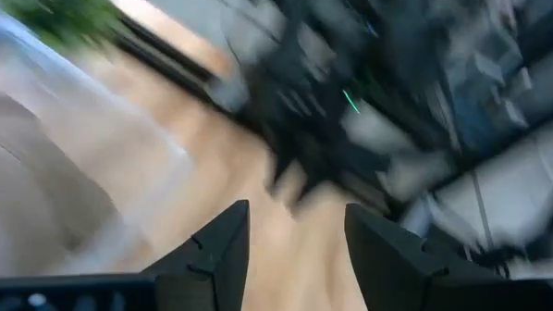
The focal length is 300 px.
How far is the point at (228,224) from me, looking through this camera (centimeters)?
8.4 centimeters
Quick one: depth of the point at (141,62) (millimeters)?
580 millimeters
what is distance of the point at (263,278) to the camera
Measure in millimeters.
448 millimeters
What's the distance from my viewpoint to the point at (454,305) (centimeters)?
5.2 centimeters
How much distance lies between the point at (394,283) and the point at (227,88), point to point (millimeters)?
542 millimeters
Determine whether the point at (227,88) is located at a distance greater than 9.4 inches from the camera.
yes
